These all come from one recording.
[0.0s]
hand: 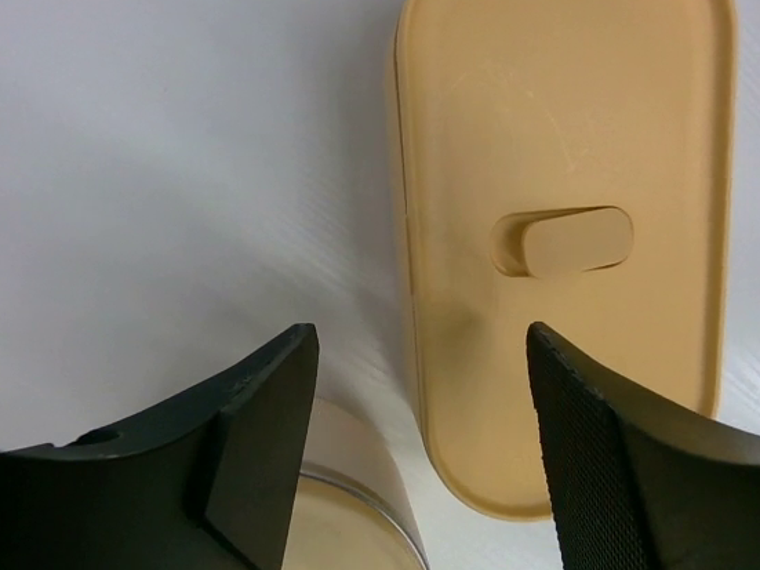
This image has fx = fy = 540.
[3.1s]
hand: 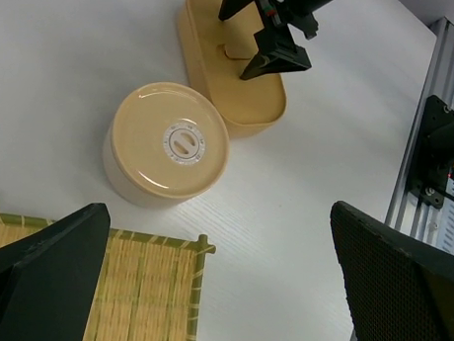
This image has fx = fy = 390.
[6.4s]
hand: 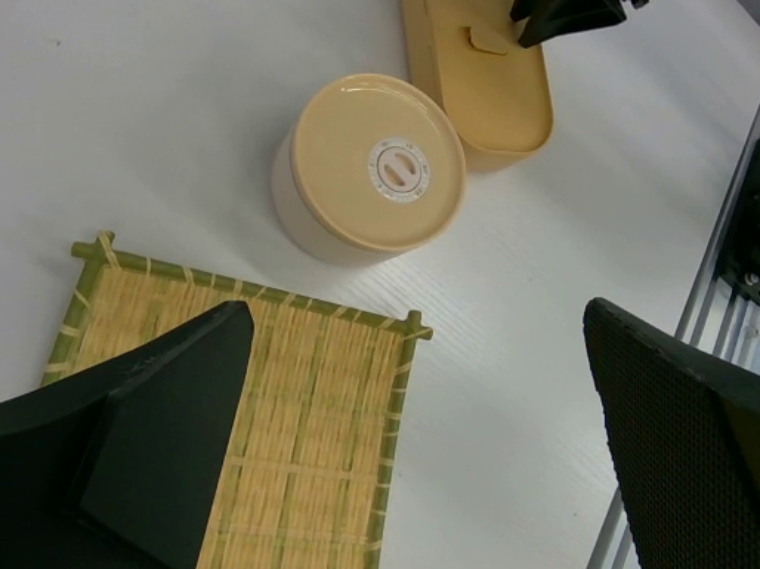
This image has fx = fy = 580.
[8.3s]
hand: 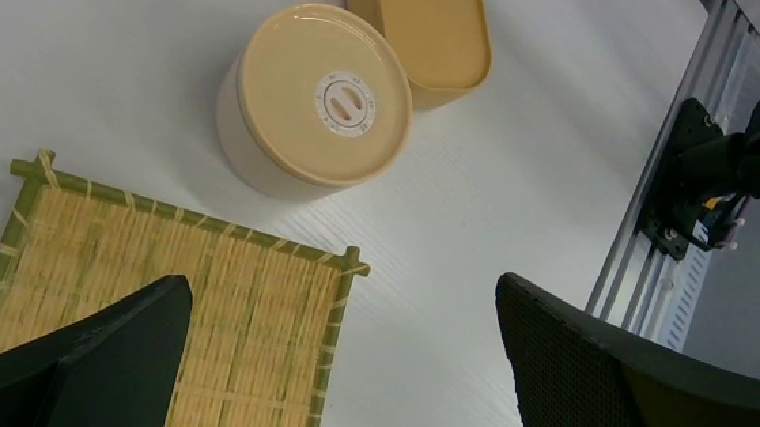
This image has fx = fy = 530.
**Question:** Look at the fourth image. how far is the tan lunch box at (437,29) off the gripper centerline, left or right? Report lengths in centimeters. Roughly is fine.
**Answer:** Roughly 7 cm to the right for the tan lunch box at (437,29).

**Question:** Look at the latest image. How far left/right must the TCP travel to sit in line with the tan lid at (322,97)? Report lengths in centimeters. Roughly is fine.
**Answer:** It's 1 cm to the left.

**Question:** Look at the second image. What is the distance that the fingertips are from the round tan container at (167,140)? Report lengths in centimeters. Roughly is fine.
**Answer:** The gap is 22 cm.

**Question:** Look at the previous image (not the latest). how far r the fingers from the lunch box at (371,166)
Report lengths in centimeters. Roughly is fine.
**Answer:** The gap is 22 cm.

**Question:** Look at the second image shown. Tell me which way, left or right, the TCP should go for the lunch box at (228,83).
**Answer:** Pretty sure it's right.

